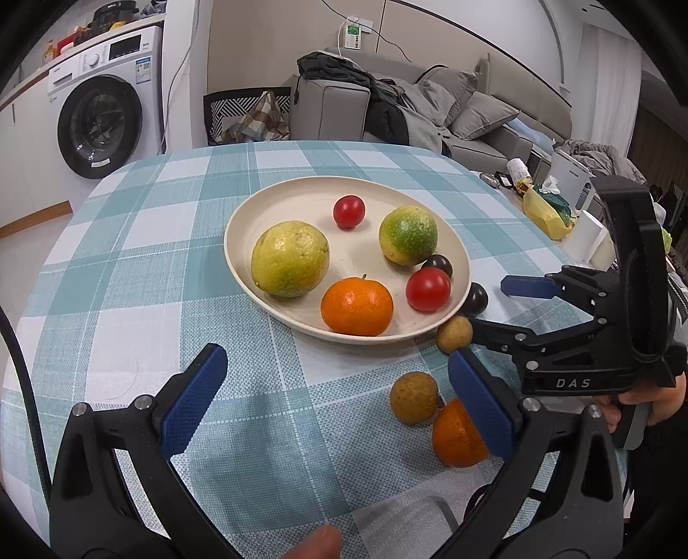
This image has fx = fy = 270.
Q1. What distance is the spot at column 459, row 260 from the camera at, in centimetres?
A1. 20.6 centimeters

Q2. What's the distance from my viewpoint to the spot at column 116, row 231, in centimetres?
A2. 20.5 centimeters

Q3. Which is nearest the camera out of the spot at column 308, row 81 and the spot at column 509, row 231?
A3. The spot at column 509, row 231

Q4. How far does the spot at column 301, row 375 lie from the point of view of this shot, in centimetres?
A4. 14.1 centimeters

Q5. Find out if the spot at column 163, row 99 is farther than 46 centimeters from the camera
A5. Yes

